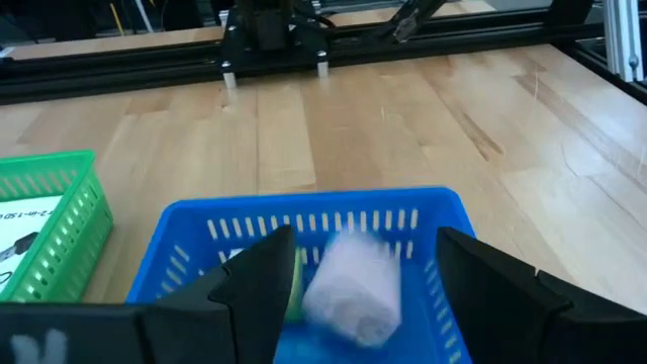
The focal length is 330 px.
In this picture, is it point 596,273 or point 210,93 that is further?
point 210,93

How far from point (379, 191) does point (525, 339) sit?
11.6 cm

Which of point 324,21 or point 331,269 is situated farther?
point 324,21

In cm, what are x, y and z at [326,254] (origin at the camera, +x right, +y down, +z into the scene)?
(0.0, 3.6, 17.3)

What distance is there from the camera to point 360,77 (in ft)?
1.224

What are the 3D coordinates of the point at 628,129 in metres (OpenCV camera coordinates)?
(0.269, -0.049, 0.288)

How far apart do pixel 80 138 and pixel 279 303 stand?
327mm

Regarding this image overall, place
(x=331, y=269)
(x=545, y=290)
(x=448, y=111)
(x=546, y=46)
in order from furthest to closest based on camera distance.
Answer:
(x=546, y=46), (x=448, y=111), (x=331, y=269), (x=545, y=290)

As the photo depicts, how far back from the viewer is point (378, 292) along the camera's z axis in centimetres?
15.4

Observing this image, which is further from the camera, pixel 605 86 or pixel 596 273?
pixel 605 86

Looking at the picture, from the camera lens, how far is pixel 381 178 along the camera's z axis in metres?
0.258

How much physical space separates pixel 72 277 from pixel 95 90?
26.5cm

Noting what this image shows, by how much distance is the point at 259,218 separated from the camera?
0.592ft

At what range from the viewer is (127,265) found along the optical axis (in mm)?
212

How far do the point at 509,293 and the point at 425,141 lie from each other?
0.768 feet

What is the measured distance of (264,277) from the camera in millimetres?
76

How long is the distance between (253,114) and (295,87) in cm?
6.4

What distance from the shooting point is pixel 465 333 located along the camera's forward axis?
0.087 m

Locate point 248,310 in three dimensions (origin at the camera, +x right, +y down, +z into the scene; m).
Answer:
(-0.016, 0.026, 0.067)

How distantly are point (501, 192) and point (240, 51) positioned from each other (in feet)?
1.010

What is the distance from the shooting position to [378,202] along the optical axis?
6.90 inches

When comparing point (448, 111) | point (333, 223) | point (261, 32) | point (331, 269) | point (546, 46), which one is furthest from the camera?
point (546, 46)

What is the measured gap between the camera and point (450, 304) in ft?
0.312
